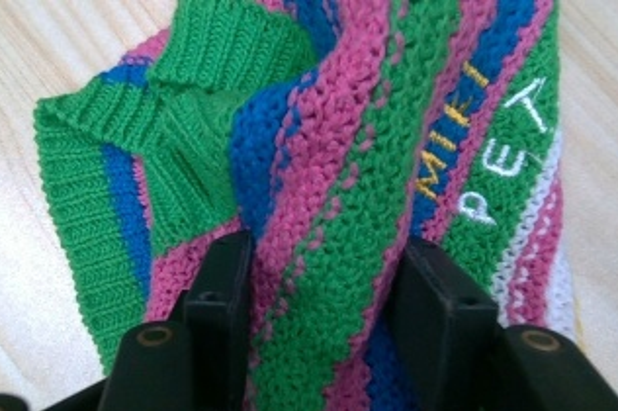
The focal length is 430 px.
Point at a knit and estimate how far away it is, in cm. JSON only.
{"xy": [333, 124], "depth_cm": 7.7}
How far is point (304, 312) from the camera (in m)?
0.081
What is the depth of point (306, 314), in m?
0.081
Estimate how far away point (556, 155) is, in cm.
9.4
